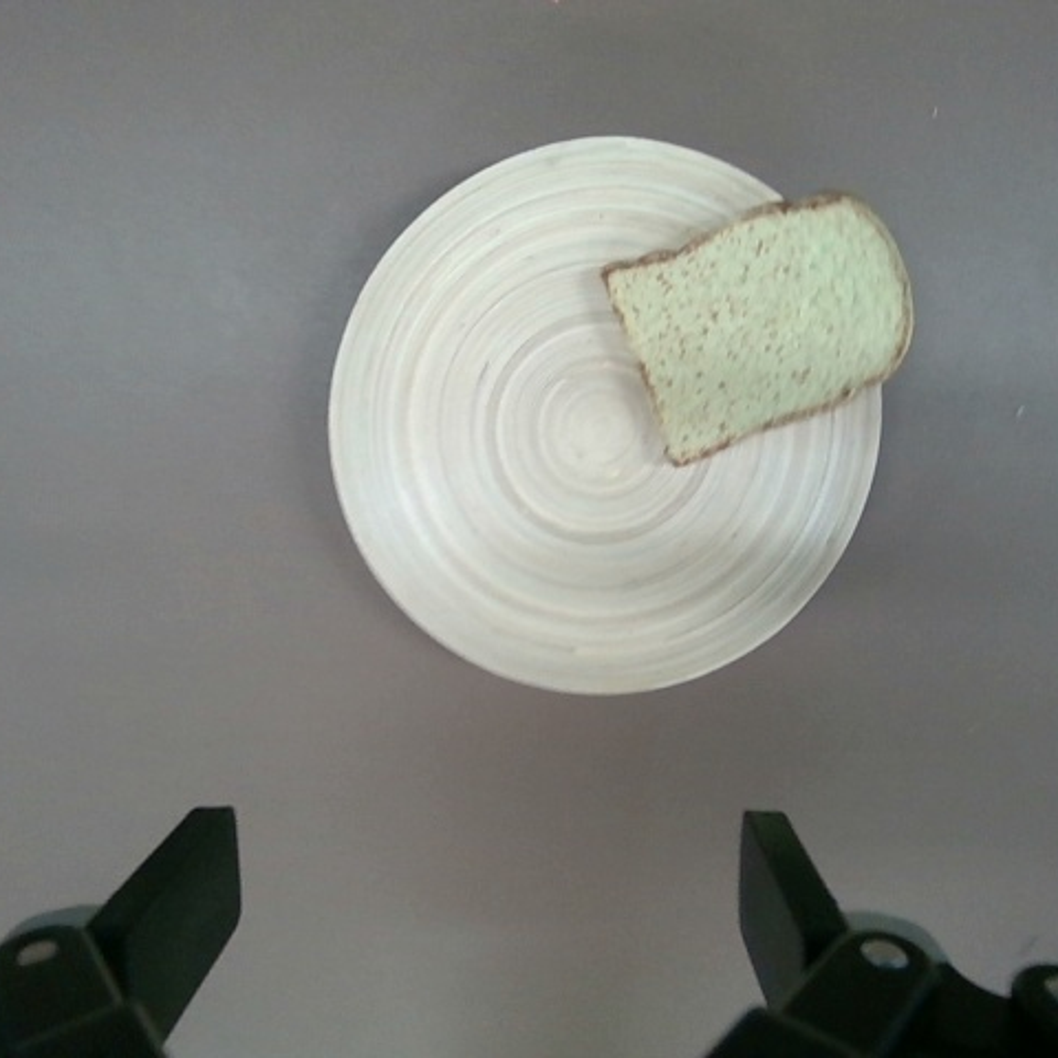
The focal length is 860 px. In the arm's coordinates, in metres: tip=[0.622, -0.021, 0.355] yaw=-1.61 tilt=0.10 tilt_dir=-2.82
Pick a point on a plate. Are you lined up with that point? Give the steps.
Plate: pixel (536, 505)
Spot straight below the gripper: (504, 539)
Error right in the image ≈ 0.019 m
Error up in the image ≈ 0.019 m
Image right, in the arm's axes = (cos(yaw), sin(yaw)) = (cos(-1.61), sin(-1.61)) = (-0.039, -0.999)
Image up, in the arm's axes = (-sin(yaw), cos(yaw)) = (0.999, -0.039)
Move = error right · image right + error up · image up = 0.019 · (-0.039, -0.999) + 0.019 · (0.999, -0.039) = (0.018, -0.020) m
New position = tip + move = (0.622, -0.021) + (0.018, -0.020) = (0.640, -0.041) m
Length of the move = √(0.018² + (-0.020)²) = 0.027 m
Lined up (within 0.02 m)? 0.027 ≥ 0.02, so no
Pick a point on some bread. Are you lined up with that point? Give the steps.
Bread: pixel (768, 325)
Spot straight below the gripper: (504, 539)
Error right in the image ≈ 0.140 m
Error up in the image ≈ 0.119 m
Image right, in the arm's axes = (cos(yaw), sin(yaw)) = (cos(-1.61), sin(-1.61)) = (-0.039, -0.999)
Image up, in the arm's axes = (-sin(yaw), cos(yaw)) = (0.999, -0.039)
Move = error right · image right + error up · image up = 0.140 · (-0.039, -0.999) + 0.119 · (0.999, -0.039) = (0.113, -0.145) m
New position = tip + move = (0.622, -0.021) + (0.113, -0.145) = (0.735, -0.166) m
Length of the move = √(0.113² + (-0.145)²) = 0.184 m
Lined up (within 0.02 m)? 0.184 ≥ 0.02, so no
